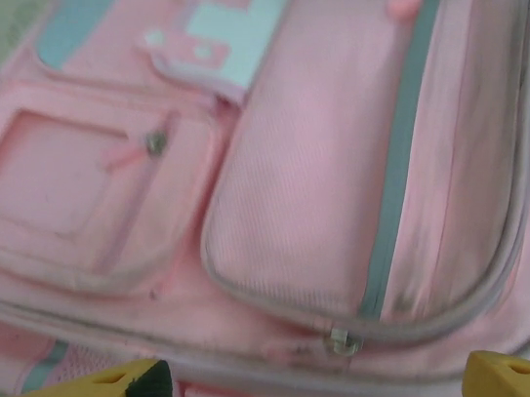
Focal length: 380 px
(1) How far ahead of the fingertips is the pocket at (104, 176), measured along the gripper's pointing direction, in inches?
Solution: 5.2in.
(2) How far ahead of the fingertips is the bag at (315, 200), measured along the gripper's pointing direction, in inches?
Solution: 4.2in.
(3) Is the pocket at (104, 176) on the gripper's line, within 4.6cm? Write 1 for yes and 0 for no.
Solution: 0
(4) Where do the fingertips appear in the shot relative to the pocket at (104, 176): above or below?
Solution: Below.
